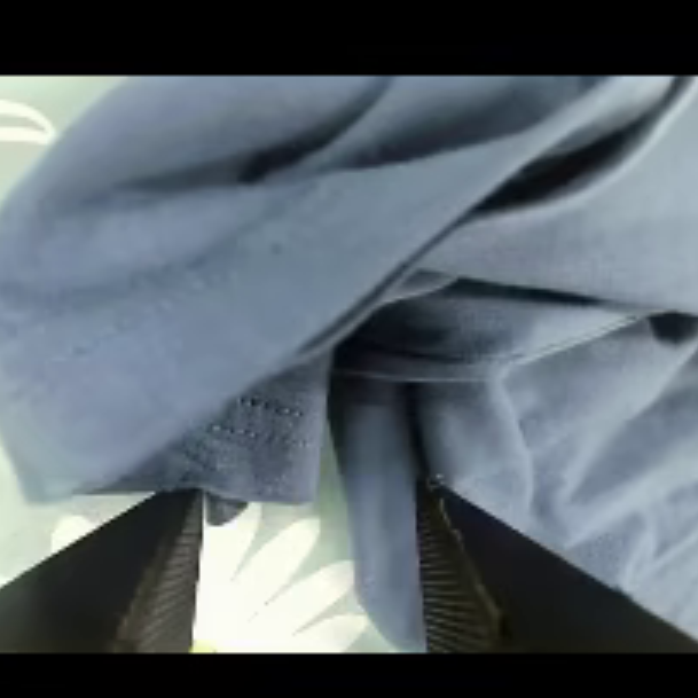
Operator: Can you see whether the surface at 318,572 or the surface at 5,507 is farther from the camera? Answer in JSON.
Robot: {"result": "surface at 318,572"}
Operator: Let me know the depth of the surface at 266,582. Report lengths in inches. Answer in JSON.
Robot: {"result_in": 8.2}
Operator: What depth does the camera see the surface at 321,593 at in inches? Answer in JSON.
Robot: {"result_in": 8.7}
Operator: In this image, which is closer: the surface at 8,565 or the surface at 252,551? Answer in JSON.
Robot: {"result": "surface at 8,565"}
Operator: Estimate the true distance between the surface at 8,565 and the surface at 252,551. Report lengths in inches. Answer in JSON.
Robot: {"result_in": 2.3}
